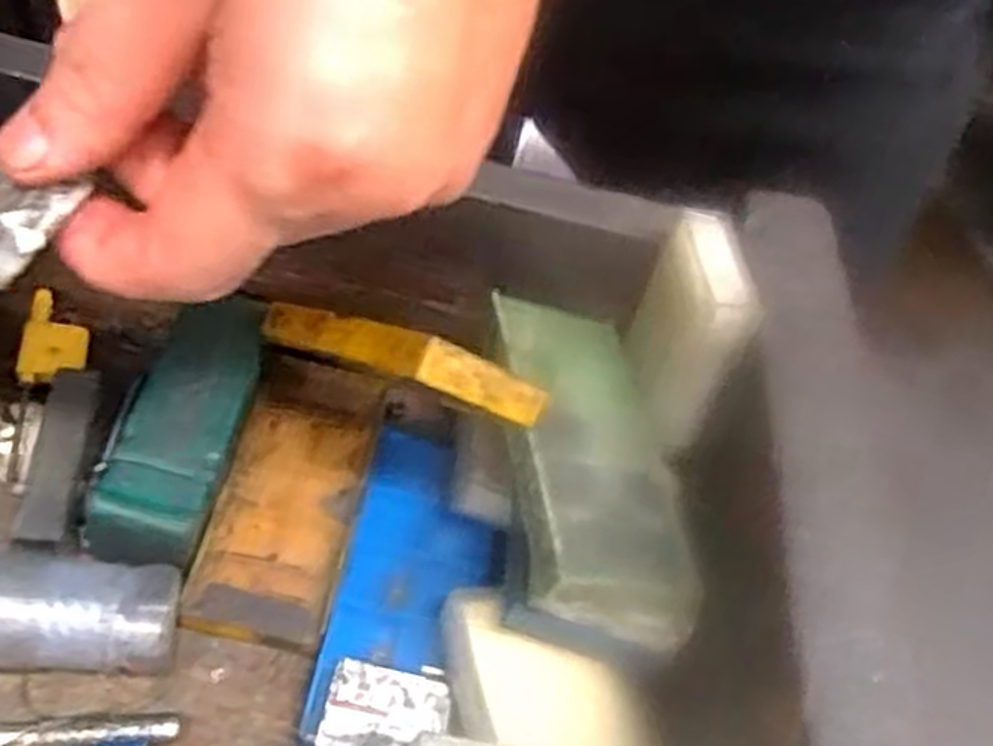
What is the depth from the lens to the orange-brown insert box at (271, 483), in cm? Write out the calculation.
Edge pixels: (325, 365), (243, 640)
Physical span across the line of sight ≈ 8.3 cm
Apparent span = √((325 - 243)² + (640 - 365)²) = 287 px
Focal length ≈ 1040 px
Distance from the camera = focal length · physical span / apparent span = 1040 · 8.3 / 287 = 30.1 cm
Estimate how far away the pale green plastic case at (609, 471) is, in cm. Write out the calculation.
Edge pixels: (585, 316), (619, 639)
Physical span across the line of sight ≈ 8.5 cm
Apparent span = √((619 - 585)² + (639 - 316)²) = 325 px
Distance from the camera = focal length · physical span / apparent span = 1040 · 8.5 / 325 = 27.2 cm
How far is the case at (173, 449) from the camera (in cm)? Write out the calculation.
Edge pixels: (228, 297), (123, 562)
Physical span across the line of sight ≈ 7.8 cm
Apparent span = √((228 - 123)² + (562 - 297)²) = 285 px
Distance from the camera = focal length · physical span / apparent span = 1040 · 7.8 / 285 = 28.5 cm
